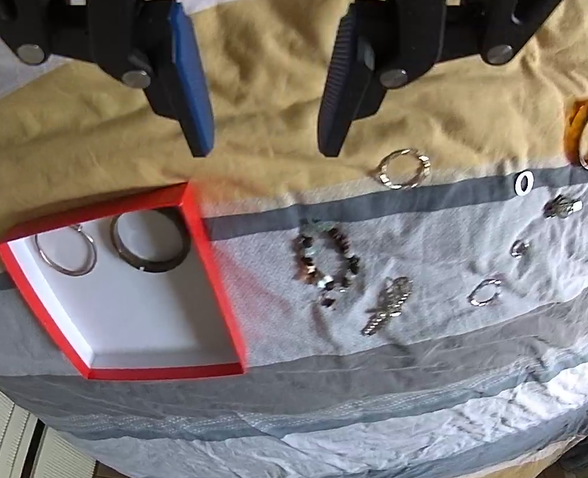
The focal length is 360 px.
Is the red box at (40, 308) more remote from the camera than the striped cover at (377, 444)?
no
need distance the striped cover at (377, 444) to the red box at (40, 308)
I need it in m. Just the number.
0.651
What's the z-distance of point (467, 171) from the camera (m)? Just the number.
0.273
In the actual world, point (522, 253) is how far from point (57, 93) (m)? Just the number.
0.451
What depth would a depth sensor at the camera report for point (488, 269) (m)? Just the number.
0.342
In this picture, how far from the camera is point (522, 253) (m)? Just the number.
0.330
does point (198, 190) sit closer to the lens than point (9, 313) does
yes
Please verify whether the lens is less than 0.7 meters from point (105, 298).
yes
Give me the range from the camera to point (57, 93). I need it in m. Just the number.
0.214
